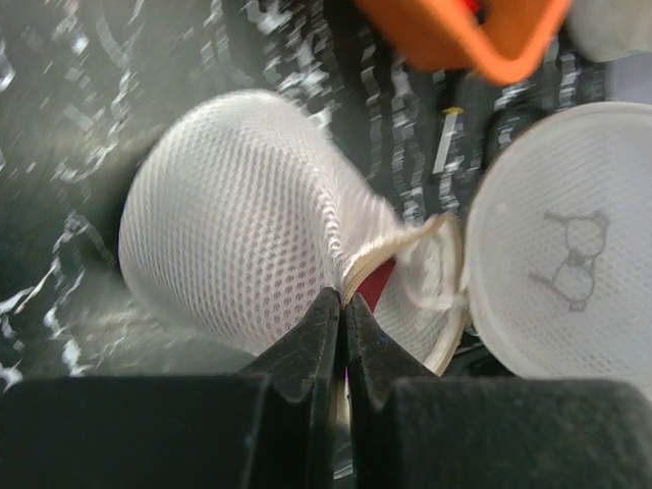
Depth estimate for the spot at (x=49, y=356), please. 28.1 cm.
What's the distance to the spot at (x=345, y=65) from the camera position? 38.0 cm.
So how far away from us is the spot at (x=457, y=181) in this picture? 45.9 cm.
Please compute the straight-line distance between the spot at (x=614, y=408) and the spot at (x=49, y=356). 32.1 cm.
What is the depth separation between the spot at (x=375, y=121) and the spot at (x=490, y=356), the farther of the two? 11.0 cm.
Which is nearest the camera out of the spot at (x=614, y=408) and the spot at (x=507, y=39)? The spot at (x=614, y=408).
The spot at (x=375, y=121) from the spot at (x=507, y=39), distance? 13.0 cm.
